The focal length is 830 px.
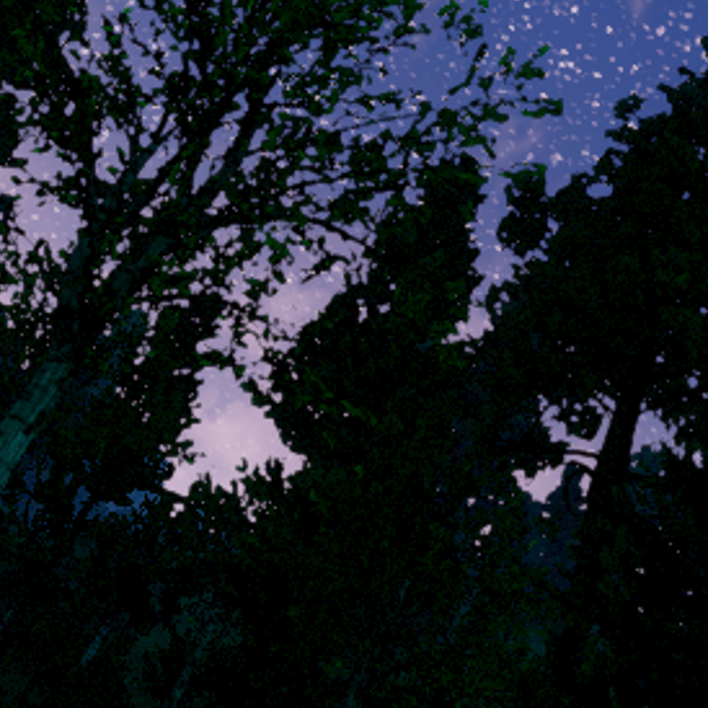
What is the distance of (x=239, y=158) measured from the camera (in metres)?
22.4

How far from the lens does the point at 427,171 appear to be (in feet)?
69.8

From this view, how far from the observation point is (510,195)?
151 feet

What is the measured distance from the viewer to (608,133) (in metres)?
25.1
